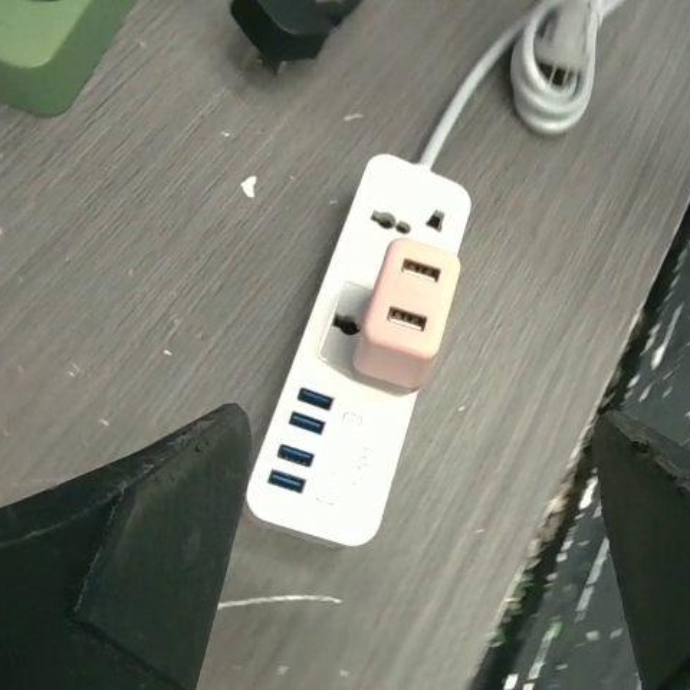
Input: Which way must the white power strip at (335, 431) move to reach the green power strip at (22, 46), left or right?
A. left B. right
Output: A
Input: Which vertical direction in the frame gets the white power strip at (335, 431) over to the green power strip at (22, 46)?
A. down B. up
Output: B
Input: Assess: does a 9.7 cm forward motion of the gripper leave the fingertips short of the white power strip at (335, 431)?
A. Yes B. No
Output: B
